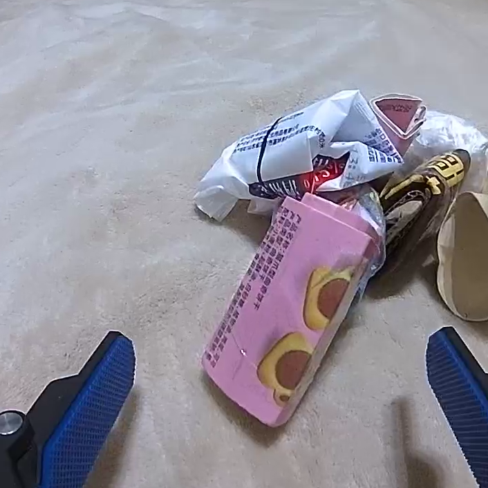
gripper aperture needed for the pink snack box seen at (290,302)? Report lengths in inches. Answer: The physical width of the pink snack box seen at (290,302) comes out to 1.2 inches.
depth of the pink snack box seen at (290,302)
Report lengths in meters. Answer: The depth of the pink snack box seen at (290,302) is 0.114 meters.
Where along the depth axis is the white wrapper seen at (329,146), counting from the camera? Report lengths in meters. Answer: The white wrapper seen at (329,146) is at a depth of 0.151 meters.
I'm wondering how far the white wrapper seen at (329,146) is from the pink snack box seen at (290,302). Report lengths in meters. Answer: As the crow flies, the pink snack box seen at (290,302) to the white wrapper seen at (329,146) is 0.063 meters.
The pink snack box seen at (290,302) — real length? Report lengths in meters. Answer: Taking its longest dimension, the pink snack box seen at (290,302) measures about 0.064 meters.
